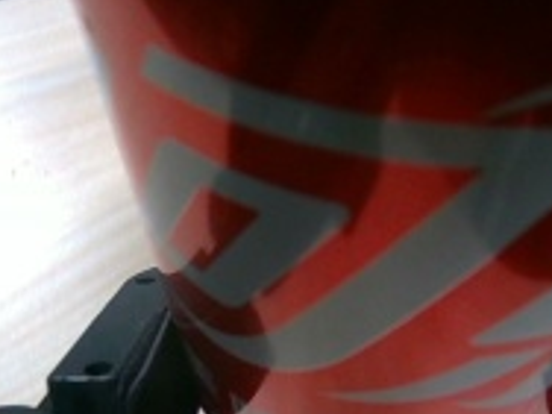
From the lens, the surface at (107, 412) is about seven centimetres away.
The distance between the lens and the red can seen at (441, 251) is five centimetres.
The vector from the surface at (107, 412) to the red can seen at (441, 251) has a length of four centimetres.
